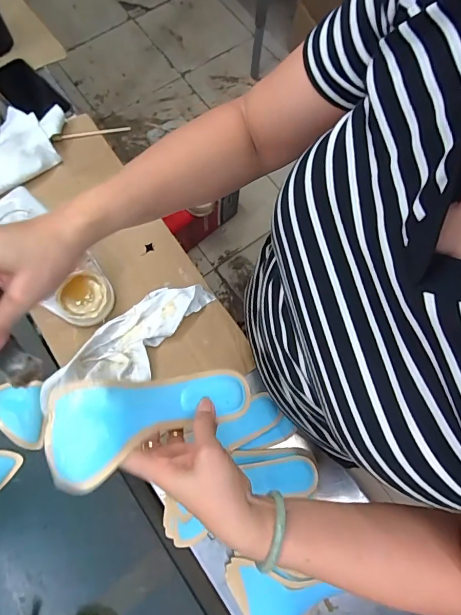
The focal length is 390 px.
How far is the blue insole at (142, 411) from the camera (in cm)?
35.8
